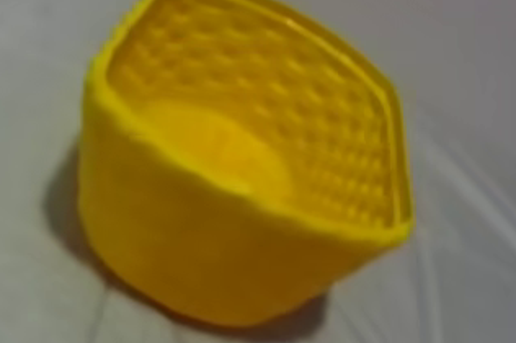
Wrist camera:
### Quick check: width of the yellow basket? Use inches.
About 6.3 inches

